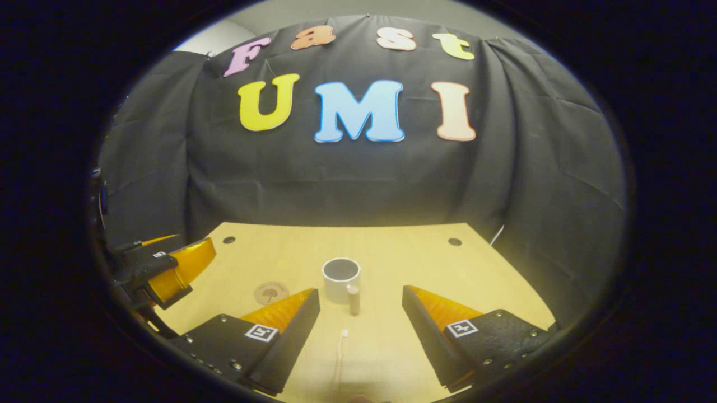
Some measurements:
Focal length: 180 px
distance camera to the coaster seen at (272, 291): 36 cm
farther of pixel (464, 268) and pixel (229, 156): pixel (229, 156)
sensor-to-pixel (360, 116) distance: 62 cm
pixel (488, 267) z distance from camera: 42 cm
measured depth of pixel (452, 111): 58 cm
